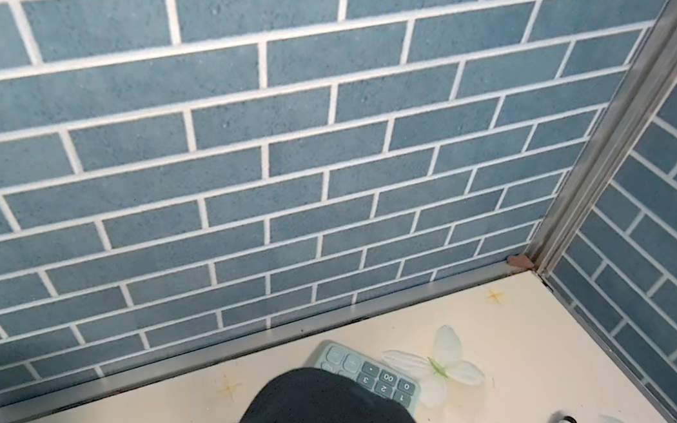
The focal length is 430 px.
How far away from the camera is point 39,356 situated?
16.76 inches

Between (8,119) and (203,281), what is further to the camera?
(203,281)

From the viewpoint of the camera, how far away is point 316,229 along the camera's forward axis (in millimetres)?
495

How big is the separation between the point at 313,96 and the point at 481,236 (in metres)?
0.35

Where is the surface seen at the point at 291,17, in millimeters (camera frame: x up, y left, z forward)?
(135, 39, 348)

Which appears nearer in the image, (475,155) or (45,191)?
(45,191)

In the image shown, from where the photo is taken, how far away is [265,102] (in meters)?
0.38

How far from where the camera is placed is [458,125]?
1.587 ft

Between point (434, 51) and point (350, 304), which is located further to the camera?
point (350, 304)

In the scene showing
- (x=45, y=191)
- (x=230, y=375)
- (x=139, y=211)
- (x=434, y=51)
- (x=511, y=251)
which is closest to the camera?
(x=45, y=191)

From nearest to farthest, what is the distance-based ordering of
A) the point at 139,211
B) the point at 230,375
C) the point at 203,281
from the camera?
the point at 139,211
the point at 203,281
the point at 230,375

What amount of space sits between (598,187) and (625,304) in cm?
15.9

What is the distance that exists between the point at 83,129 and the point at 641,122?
59.7 cm

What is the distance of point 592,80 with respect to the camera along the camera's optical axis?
0.53 meters

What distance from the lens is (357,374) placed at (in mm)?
509

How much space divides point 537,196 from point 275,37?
17.06 inches

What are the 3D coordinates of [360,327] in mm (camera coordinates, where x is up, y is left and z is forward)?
(-147, -26, 580)

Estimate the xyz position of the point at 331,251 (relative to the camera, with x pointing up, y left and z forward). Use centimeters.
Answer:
(-4.8, 1.2, 52.8)

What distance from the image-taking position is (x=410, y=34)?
398mm

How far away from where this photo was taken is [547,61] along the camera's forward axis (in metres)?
0.48

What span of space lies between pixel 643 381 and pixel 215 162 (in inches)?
25.02

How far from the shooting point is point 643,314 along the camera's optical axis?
2.075 feet

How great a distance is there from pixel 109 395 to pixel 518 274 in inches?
23.46
